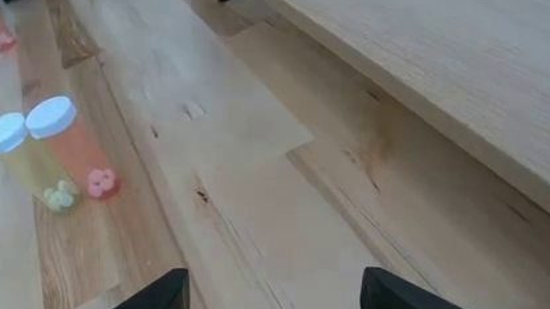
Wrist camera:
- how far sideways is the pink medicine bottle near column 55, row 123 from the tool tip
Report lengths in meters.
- 0.107 meters left.
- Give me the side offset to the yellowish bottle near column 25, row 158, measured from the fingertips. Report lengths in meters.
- 0.131 meters left.
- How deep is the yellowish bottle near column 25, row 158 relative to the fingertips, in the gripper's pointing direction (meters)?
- 0.141 meters.
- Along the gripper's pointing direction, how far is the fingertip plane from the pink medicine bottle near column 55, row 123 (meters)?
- 0.129 meters.
